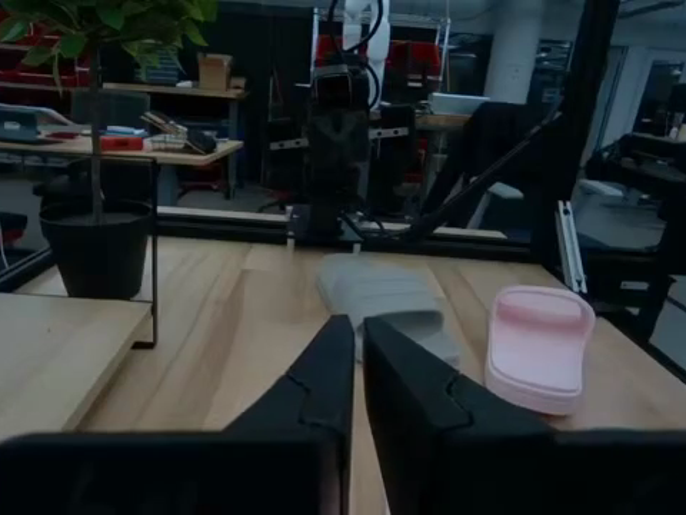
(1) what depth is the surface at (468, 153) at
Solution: About 227.2 cm
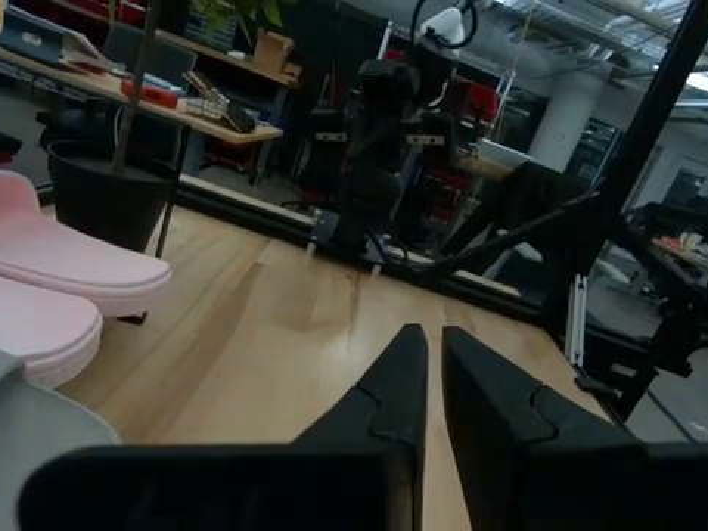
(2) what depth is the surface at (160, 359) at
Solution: About 40.7 cm
